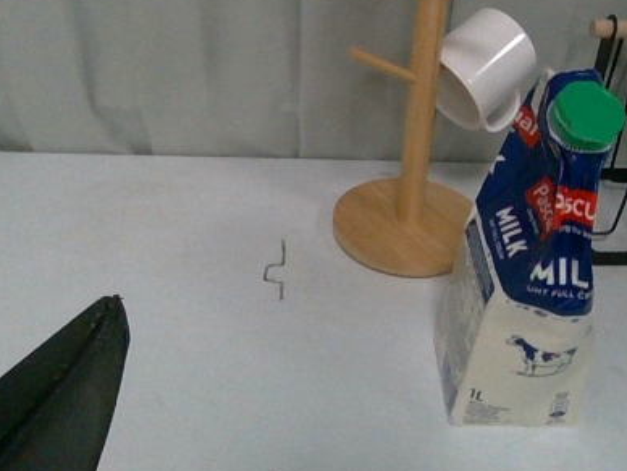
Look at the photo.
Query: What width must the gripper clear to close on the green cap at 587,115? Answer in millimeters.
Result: I'd say 32 mm.
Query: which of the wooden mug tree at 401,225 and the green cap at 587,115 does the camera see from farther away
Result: It would be the wooden mug tree.
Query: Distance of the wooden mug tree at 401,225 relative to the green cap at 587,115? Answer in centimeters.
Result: Roughly 25.6 cm.
